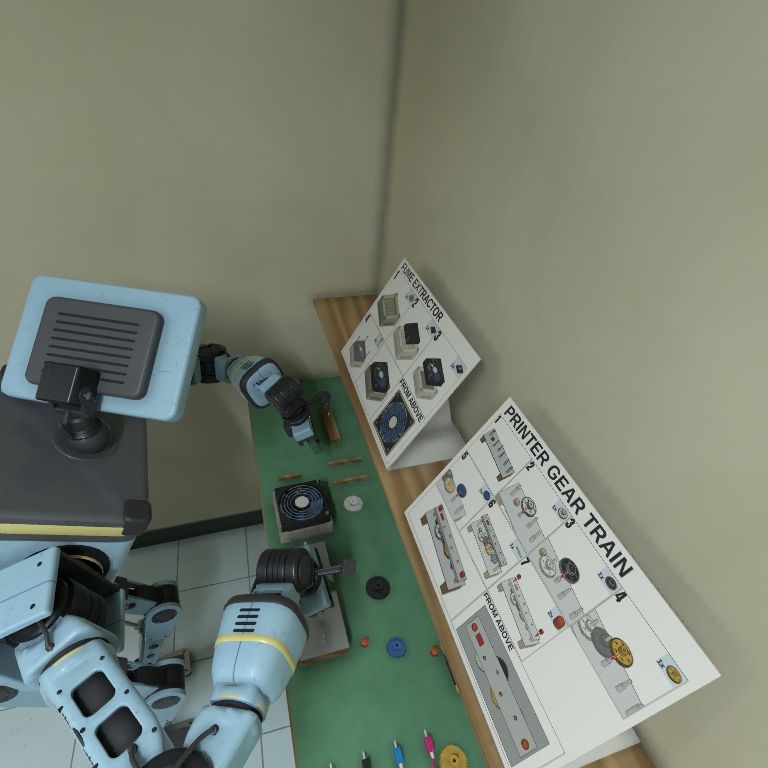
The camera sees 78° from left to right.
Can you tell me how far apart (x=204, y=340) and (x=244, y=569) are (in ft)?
3.348

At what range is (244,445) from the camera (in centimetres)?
179.0

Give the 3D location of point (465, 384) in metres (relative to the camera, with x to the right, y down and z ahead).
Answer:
(0.174, 0.001, 1.009)

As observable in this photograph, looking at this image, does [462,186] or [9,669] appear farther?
[462,186]

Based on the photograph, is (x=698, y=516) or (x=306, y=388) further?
(x=306, y=388)

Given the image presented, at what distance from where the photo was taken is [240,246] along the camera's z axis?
131.5 cm

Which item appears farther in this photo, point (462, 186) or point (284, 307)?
point (284, 307)

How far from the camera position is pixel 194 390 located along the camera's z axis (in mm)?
1568

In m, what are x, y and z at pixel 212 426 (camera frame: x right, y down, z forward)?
(-0.613, 0.152, 1.686)

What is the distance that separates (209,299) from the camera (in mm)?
1385

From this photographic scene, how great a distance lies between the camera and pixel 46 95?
995 millimetres

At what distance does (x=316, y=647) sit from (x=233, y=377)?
0.640 meters

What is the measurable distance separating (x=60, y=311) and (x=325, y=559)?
0.741 meters

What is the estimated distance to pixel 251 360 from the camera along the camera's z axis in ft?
3.903

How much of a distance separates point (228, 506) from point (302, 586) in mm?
1356

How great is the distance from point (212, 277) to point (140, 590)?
0.899 metres

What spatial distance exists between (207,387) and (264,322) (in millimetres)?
309

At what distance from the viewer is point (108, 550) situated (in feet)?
2.511

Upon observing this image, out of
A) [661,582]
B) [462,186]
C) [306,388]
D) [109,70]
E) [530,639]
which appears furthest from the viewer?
[306,388]

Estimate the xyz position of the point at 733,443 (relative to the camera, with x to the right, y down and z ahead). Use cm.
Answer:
(34.3, 5.8, 46.3)

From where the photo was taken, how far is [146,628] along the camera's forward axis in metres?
1.355

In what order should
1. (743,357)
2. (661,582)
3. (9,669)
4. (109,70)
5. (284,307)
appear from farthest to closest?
1. (284,307)
2. (109,70)
3. (9,669)
4. (661,582)
5. (743,357)

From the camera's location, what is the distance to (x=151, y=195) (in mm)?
1171
